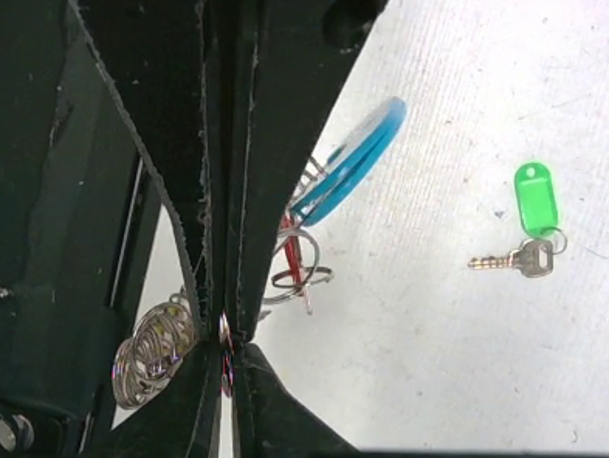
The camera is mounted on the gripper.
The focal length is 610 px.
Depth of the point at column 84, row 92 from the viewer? 16.5 inches
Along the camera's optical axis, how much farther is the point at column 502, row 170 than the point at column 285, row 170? 12.2 inches
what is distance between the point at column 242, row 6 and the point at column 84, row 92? 14.3 inches
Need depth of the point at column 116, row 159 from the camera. 16.6 inches
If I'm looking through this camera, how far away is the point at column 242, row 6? 3.6 inches
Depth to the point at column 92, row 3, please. 3.1 inches
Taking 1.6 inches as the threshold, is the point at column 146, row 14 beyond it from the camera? yep
